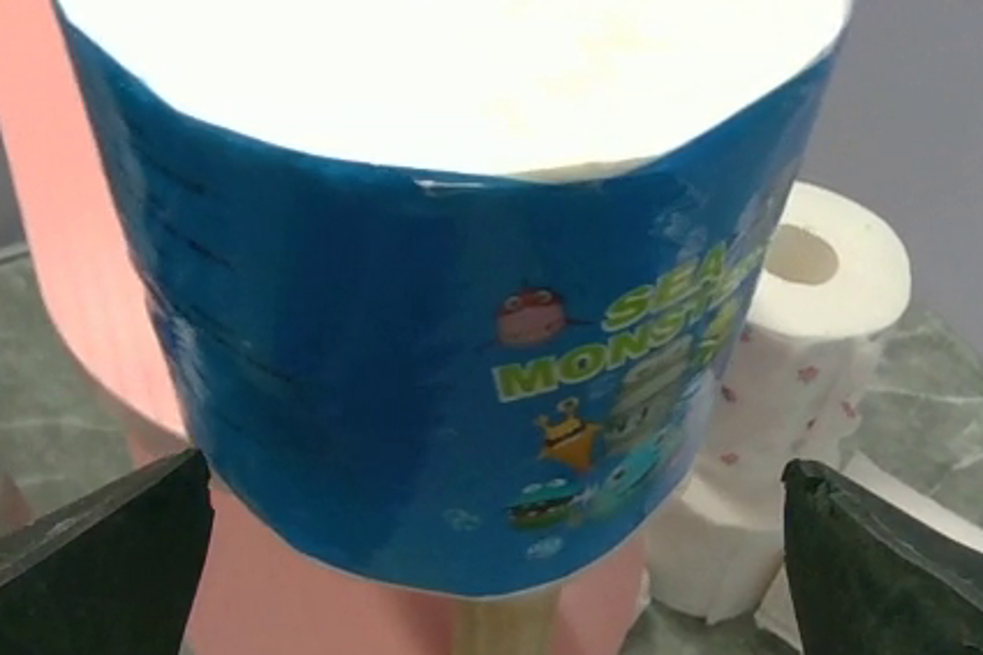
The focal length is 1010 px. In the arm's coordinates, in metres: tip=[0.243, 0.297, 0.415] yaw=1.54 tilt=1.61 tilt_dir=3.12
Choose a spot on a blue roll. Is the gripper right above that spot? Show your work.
Blue roll: at (449, 336)
Where the gripper would land: (488, 482)
Gap right in the picture ≈ -0.006 m
Gap up in the picture ≈ 0.001 m
Picture right, in the arm's axes = (cos(yaw), sin(yaw)) = (cos(1.54), sin(1.54)) = (0.031, 1.000)
Picture up, in the arm's axes = (-sin(yaw), cos(yaw)) = (-1.000, 0.031)
Move = gap right × picture right + gap up × picture up = -0.006 × (0.031, 1.000) + 0.001 × (-1.000, 0.031) = (-0.001, -0.006) m
Target = tip + move = (0.243, 0.297) + (-0.001, -0.006) = (0.242, 0.291) m
Length of the move = √((-0.001)² + (-0.006)²) = 0.006 m
Lined up (within 0.02 m)? 0.006 < 0.02, so yes
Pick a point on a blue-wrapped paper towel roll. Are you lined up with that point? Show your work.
Blue-wrapped paper towel roll: at (449, 47)
Where the gripper would land: (488, 482)
Gap right in the picture ≈ -0.007 m
Gap up in the picture ≈ 0.021 m
Picture right, in the arm's axes = (cos(yaw), sin(yaw)) = (cos(1.54), sin(1.54)) = (0.031, 1.000)
Picture up, in the arm's axes = (-sin(yaw), cos(yaw)) = (-1.000, 0.031)
Move = gap right × picture right + gap up × picture up = -0.007 × (0.031, 1.000) + 0.021 × (-1.000, 0.031) = (-0.021, -0.006) m
Target = tip + move = (0.243, 0.297) + (-0.021, -0.006) = (0.222, 0.291) m
Length of the move = √((-0.021)² + (-0.006)²) = 0.022 m
Lined up (within 0.02 m)? 0.022 ≥ 0.02, so no
